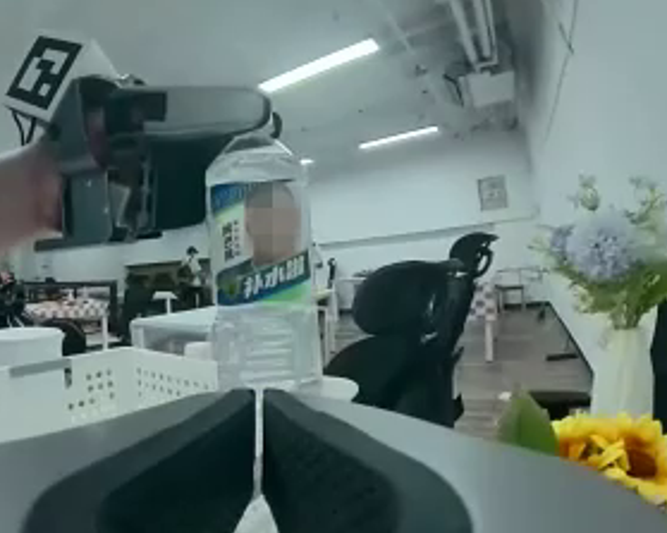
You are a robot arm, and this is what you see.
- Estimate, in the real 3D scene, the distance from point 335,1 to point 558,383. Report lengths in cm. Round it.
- Straight line: 401 cm.
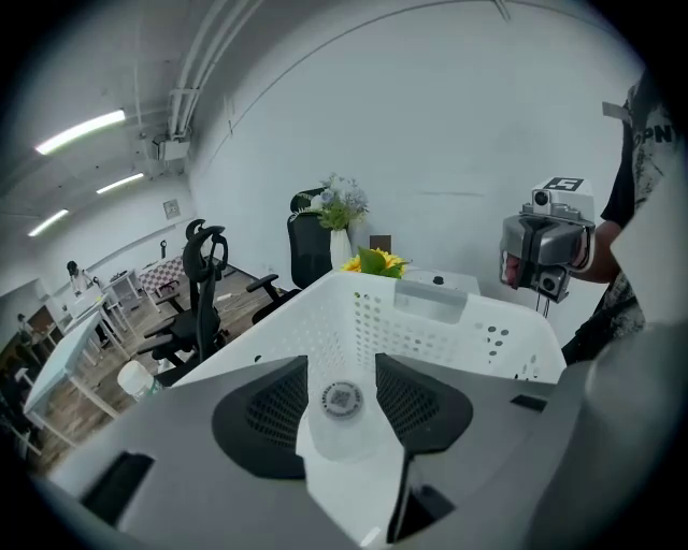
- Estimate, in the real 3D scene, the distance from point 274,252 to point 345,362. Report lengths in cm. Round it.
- Straight line: 179 cm.
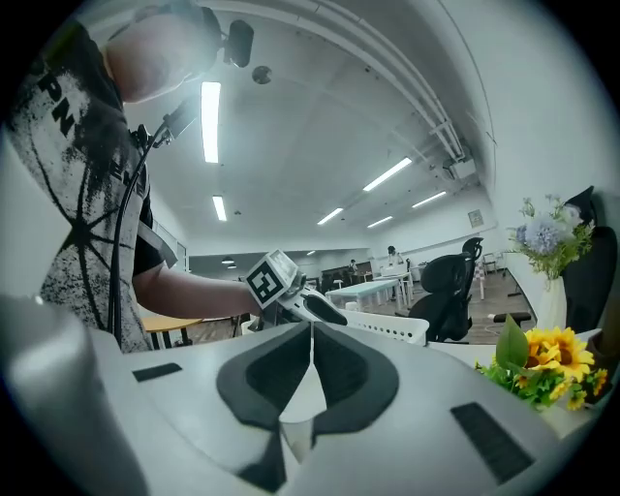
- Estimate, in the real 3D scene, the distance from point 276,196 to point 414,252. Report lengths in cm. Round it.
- Straight line: 549 cm.
